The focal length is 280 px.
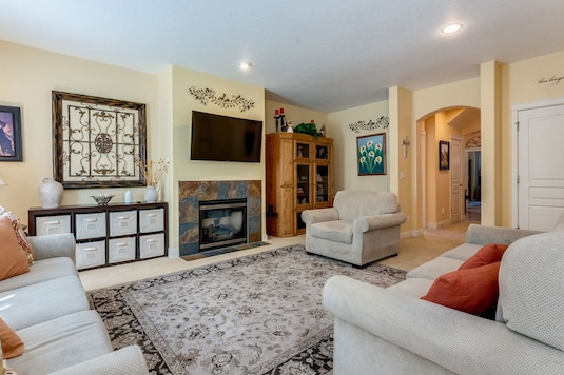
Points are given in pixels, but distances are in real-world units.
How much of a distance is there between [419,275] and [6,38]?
4.67 metres

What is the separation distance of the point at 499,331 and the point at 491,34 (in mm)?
3341

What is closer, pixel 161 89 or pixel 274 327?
pixel 274 327

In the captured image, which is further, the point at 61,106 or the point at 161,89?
the point at 161,89

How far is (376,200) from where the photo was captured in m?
3.91

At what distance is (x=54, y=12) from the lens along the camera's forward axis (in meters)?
2.55

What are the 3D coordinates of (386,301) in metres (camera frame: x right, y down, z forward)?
(0.42, 0.46, 1.16)

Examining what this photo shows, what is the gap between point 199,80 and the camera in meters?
4.09

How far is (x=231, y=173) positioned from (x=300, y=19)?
2493 millimetres

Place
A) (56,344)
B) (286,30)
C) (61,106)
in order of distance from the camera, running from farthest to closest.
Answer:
1. (61,106)
2. (286,30)
3. (56,344)

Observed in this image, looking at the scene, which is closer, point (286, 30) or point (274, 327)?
point (274, 327)

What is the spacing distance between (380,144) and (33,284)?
5.48 m

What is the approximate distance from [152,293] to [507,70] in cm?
520

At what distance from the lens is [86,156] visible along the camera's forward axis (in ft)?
12.0

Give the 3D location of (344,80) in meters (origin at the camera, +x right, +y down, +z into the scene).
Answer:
(0.98, -1.69, 4.46)

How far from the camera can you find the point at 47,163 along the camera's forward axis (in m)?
3.44

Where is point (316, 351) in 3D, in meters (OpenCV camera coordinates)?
(0.22, 1.02, 1.78)

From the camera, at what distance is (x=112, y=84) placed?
3.85m

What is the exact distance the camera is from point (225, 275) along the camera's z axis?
3.13 metres

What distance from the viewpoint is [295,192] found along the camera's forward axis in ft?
17.8

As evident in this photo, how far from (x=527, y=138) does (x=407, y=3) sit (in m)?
2.74

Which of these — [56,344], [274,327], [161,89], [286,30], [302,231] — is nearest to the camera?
[56,344]

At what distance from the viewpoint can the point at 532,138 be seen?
3.77 metres
